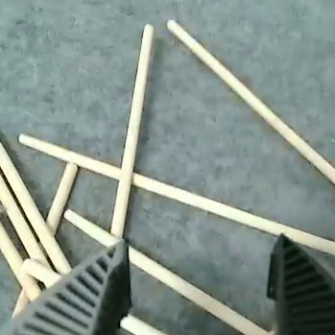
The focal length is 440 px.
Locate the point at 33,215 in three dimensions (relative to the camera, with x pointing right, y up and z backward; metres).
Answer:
(-0.050, -0.018, -0.162)

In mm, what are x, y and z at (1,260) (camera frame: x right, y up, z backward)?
(-63, -35, -165)

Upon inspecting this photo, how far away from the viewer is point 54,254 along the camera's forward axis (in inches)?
6.20

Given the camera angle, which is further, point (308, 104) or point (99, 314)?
point (308, 104)

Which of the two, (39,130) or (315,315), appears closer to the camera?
(315,315)

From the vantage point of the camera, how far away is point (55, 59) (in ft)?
0.615

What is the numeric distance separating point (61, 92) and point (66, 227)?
0.057 m

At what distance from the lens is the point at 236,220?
0.167 metres

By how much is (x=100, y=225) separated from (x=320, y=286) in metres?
0.090

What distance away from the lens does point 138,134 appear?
0.574 feet

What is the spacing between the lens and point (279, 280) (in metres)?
0.104

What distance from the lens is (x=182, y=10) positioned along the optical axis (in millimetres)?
194

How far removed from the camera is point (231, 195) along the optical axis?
6.77 inches

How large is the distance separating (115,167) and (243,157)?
5.1 cm

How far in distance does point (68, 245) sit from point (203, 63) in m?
0.093

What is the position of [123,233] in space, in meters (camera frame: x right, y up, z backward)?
(-0.017, -0.025, -0.164)

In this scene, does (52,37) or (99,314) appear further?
(52,37)

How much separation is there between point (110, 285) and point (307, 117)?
115 mm

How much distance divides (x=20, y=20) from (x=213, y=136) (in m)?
0.099

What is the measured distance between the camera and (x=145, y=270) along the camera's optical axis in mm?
158

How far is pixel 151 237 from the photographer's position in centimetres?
16.4
